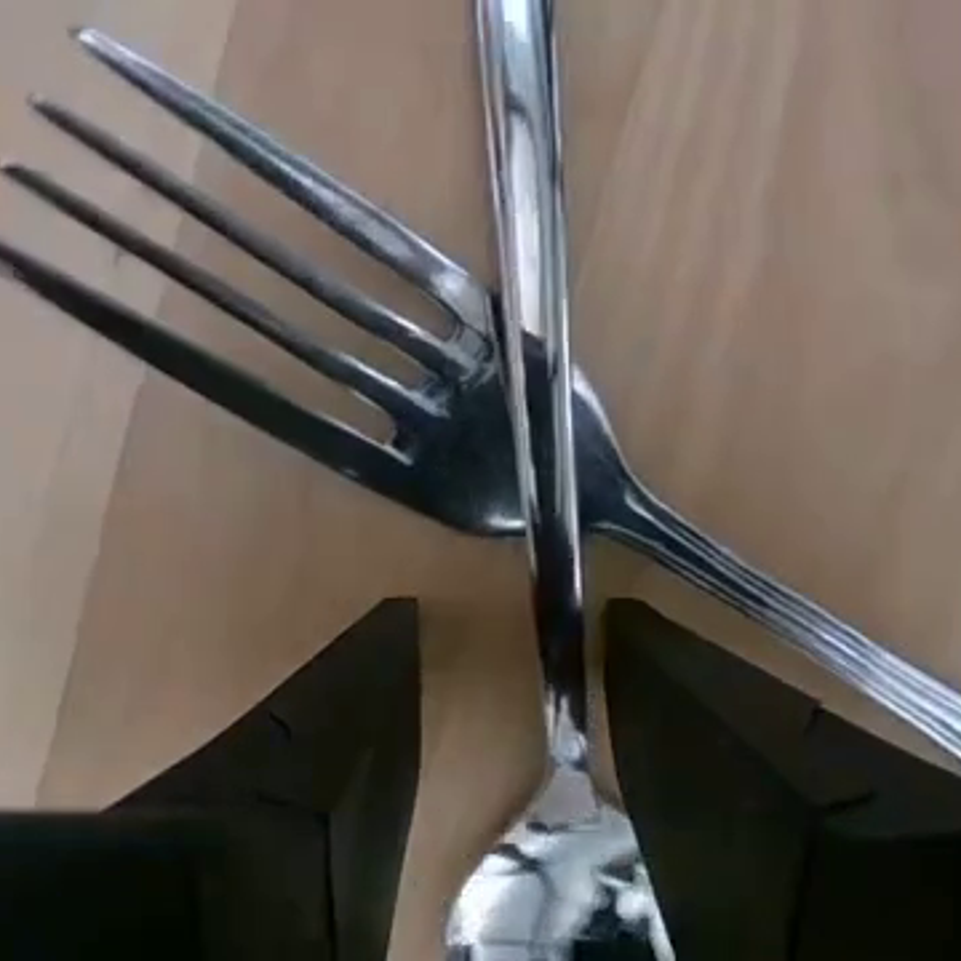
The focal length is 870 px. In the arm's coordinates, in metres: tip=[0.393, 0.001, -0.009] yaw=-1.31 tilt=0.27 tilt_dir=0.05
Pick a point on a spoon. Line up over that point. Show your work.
Spoon: pixel (527, 457)
Where the gripper would land: (527, 640)
Error right in the image ≈ -0.002 m
Error up in the image ≈ 0.023 m
Image right, in the arm's axes = (cos(yaw), sin(yaw)) = (cos(-1.31), sin(-1.31)) = (0.258, -0.966)
Image up, in the arm's axes = (-sin(yaw), cos(yaw)) = (0.966, 0.258)
Move = error right · image right + error up · image up = -0.002 · (0.258, -0.966) + 0.023 · (0.966, 0.258) = (0.022, 0.008) m
New position = tip + move = (0.393, 0.001) + (0.022, 0.008) = (0.415, 0.009) m
Length of the move = √(0.022² + 0.008²) = 0.023 m
Lined up already (within 0.02 m)? 0.023 ≥ 0.02, so no
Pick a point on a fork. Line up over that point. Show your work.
Fork: pixel (463, 460)
Where the gripper would land: (527, 640)
Error right in the image ≈ -0.009 m
Error up in the image ≈ 0.023 m
Image right, in the arm's axes = (cos(yaw), sin(yaw)) = (cos(-1.31), sin(-1.31)) = (0.258, -0.966)
Image up, in the arm's axes = (-sin(yaw), cos(yaw)) = (0.966, 0.258)
Move = error right · image right + error up · image up = -0.009 · (0.258, -0.966) + 0.023 · (0.966, 0.258) = (0.020, 0.015) m
New position = tip + move = (0.393, 0.001) + (0.020, 0.015) = (0.413, 0.016) m
Length of the move = √(0.020² + 0.015²) = 0.025 m
Lined up already (within 0.02 m)? 0.025 ≥ 0.02, so no
